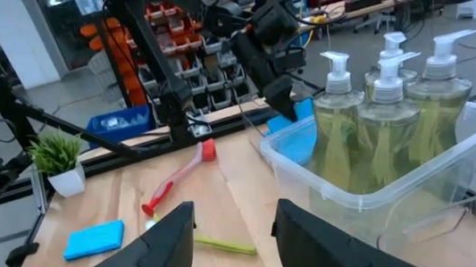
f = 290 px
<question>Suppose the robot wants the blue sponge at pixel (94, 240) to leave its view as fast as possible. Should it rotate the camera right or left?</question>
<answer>Right.</answer>
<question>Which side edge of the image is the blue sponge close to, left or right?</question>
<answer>Left.</answer>
